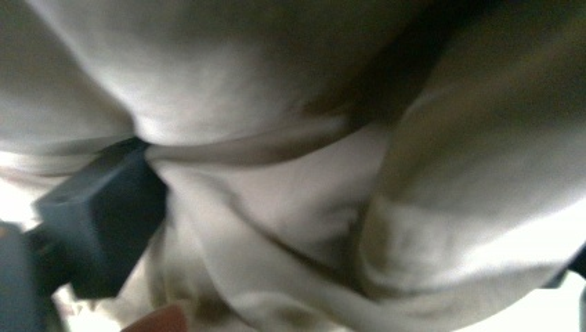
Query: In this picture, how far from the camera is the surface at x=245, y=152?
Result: 8.6 cm
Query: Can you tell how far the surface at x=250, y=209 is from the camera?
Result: 8.8 cm
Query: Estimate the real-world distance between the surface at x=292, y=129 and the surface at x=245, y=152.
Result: 1.5 cm
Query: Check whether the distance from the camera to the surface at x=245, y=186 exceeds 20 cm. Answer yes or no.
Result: No
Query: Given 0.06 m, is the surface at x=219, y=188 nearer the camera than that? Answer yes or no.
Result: No
